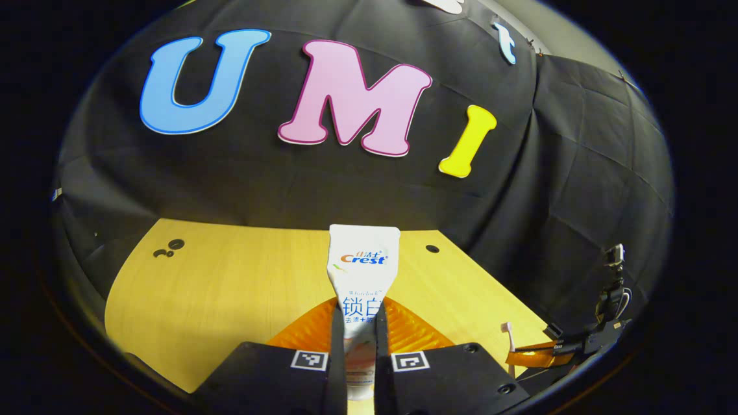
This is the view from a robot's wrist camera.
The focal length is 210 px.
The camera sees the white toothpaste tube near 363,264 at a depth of fourteen centimetres.
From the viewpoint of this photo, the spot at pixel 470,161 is sixty-seven centimetres away.
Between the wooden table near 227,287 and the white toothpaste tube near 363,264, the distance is forty centimetres.
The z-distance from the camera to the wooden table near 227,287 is thirty-four centimetres.
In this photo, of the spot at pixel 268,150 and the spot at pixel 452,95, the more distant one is the spot at pixel 452,95.
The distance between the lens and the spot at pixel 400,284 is fifty-one centimetres.
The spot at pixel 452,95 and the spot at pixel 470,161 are twenty-eight centimetres apart.
